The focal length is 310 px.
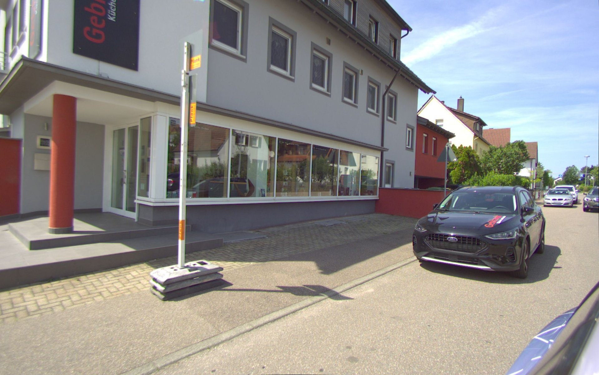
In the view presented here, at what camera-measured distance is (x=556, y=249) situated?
740 cm

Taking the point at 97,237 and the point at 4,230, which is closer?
the point at 97,237

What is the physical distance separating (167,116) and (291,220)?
15.8 ft

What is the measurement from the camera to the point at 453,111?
3271 centimetres

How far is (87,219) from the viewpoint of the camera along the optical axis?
693 cm

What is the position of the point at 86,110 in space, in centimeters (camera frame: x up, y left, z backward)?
(149, 443, -656)

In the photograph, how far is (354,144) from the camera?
39.6 feet

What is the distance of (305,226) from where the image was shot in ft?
29.8

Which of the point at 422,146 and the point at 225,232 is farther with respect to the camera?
the point at 422,146

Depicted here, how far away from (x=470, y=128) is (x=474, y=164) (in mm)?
6041

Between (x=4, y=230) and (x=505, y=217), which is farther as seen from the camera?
(x=4, y=230)

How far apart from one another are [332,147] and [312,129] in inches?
64.0

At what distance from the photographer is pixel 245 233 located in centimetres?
767

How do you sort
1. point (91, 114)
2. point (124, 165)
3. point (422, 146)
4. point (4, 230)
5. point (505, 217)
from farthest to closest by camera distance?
point (422, 146) → point (124, 165) → point (91, 114) → point (4, 230) → point (505, 217)

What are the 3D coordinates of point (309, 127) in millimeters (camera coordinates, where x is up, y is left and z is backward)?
(1631, -424, -9386)

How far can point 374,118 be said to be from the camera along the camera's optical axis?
13.6 metres

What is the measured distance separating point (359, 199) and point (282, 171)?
12.3 ft

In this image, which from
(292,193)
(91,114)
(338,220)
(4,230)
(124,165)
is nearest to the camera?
(4,230)

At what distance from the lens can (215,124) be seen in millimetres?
7315

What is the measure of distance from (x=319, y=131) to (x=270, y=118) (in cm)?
213

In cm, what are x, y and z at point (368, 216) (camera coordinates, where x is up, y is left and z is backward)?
(-122, -286, -1219)

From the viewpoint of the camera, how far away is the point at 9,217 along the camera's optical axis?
7.14 m

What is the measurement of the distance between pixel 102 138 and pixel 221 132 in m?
4.00
